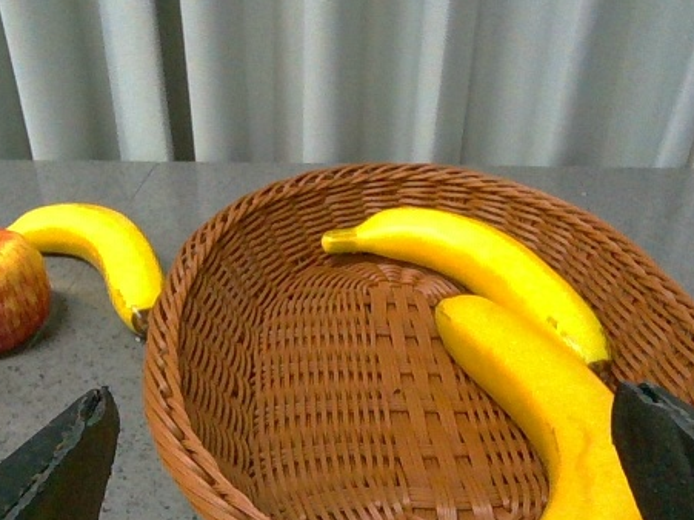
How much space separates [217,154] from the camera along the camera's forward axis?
643 millimetres

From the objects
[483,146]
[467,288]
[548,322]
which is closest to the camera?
[548,322]

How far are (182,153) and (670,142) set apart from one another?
50.8 centimetres

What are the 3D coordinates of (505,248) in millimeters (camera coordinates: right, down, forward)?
(95, -7, 381)

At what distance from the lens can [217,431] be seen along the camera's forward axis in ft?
0.863

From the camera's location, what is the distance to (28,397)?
316 mm

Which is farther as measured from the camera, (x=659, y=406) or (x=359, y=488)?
(x=359, y=488)

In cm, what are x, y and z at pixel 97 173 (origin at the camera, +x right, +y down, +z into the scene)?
(-24.9, -8.7, 59.3)

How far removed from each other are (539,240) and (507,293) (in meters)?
0.064

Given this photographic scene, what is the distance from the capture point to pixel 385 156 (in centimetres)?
68.1

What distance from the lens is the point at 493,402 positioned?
317mm

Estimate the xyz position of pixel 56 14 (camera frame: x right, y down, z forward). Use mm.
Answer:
(-287, -243, 581)

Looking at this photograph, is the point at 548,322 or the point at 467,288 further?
the point at 467,288

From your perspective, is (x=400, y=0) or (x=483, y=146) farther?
(x=483, y=146)

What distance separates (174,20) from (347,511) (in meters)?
0.497

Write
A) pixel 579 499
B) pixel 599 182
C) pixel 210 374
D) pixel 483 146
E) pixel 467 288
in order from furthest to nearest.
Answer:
pixel 483 146 → pixel 599 182 → pixel 467 288 → pixel 210 374 → pixel 579 499

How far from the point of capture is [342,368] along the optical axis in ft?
1.097

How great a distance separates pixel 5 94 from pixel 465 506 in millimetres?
616

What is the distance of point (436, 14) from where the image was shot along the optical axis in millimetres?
587

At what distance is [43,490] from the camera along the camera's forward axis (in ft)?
0.241

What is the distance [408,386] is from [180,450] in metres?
0.151

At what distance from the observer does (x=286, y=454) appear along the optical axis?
28.0 cm

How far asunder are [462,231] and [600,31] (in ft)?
1.105
